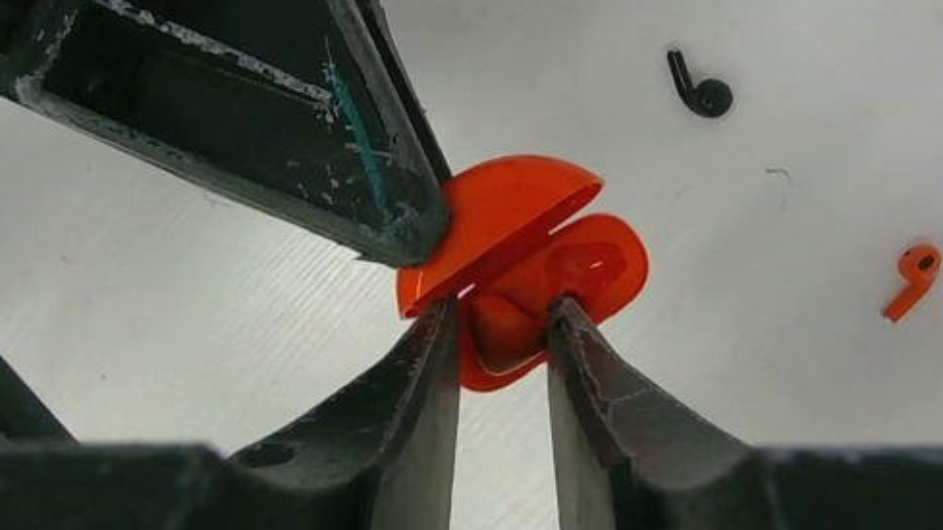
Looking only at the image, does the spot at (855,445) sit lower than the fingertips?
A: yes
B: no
A: yes
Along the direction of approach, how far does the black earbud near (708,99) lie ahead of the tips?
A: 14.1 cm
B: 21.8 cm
A: 14.1 cm
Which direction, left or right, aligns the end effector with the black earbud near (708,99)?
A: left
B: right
B: right
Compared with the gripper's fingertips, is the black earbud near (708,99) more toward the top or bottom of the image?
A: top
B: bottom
A: top
